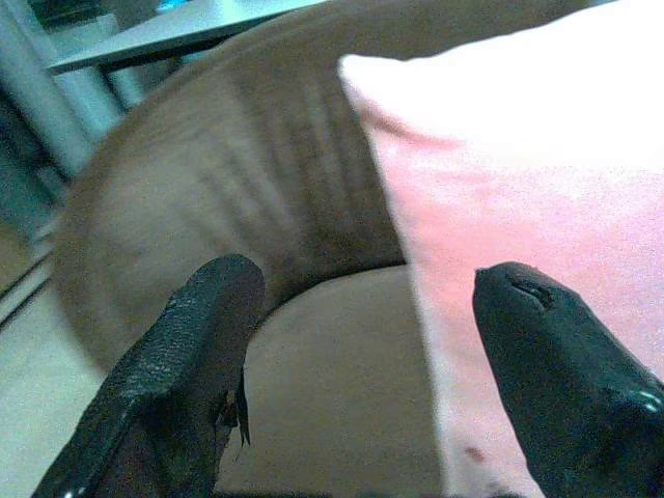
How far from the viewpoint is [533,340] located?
2.92 inches

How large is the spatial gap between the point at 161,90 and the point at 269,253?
0.867 feet

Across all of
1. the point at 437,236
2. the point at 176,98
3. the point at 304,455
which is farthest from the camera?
the point at 176,98

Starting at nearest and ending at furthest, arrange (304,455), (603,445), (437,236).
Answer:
1. (603,445)
2. (437,236)
3. (304,455)

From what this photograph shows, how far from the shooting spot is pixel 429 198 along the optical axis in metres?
0.256

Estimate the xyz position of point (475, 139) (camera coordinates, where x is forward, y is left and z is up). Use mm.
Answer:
(237, -77, 62)

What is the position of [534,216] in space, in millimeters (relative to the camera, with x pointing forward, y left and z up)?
(230, -107, 18)

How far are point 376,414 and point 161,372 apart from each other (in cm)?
43.8

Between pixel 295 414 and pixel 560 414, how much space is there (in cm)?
45.8

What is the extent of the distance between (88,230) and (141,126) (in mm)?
151

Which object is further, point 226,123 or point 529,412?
point 226,123

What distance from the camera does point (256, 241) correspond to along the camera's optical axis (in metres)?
0.589

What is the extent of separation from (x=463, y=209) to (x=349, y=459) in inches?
12.03

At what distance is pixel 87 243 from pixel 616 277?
0.495m

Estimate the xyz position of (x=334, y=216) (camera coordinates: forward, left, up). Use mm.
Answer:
(610, 5, 47)

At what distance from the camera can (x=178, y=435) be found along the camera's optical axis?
0.204 ft

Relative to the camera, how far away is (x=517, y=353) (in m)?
0.080

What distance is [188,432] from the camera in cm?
6.3

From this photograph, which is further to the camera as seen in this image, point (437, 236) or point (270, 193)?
point (270, 193)

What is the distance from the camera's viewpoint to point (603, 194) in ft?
0.715

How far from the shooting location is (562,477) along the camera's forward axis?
2.70 inches

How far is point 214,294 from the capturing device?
7.8 centimetres
